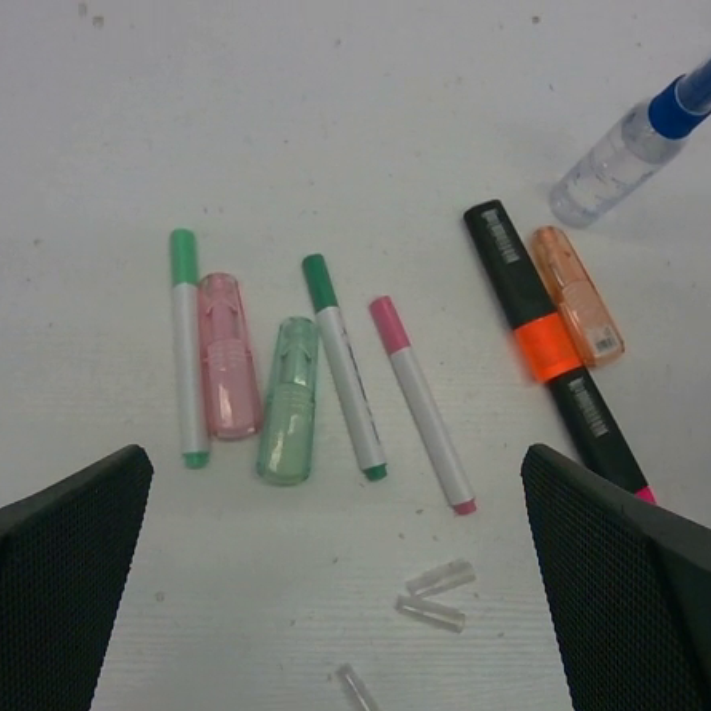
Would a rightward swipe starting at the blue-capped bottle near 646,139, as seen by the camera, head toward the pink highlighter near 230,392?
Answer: No
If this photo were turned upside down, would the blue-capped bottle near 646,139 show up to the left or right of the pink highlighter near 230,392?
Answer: Left
